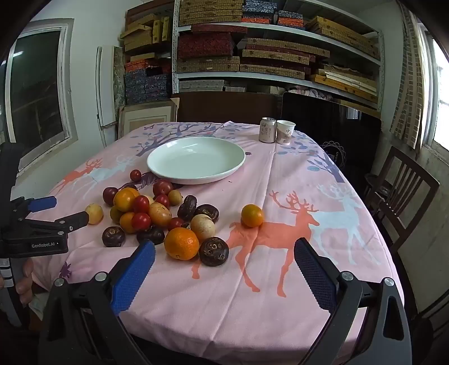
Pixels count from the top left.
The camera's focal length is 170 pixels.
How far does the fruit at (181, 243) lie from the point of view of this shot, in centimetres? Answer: roughly 20.4 centimetres
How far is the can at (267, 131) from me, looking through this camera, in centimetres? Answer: roughly 60.3 centimetres
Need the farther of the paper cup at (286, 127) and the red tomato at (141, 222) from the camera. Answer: the paper cup
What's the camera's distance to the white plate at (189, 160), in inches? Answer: roughly 18.5 inches
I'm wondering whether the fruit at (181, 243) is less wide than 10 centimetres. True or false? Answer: true
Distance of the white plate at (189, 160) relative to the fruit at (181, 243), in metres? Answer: roughly 0.310 metres
